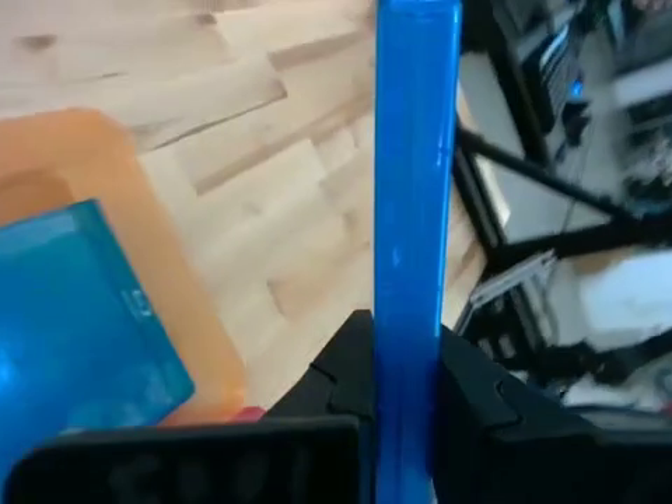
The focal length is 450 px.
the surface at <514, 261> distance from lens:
72 centimetres
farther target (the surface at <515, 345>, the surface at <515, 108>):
the surface at <515, 108>
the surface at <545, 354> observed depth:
80 centimetres
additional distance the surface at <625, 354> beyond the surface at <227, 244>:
36 centimetres
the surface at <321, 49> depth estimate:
51 centimetres
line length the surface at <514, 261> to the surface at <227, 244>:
52 centimetres
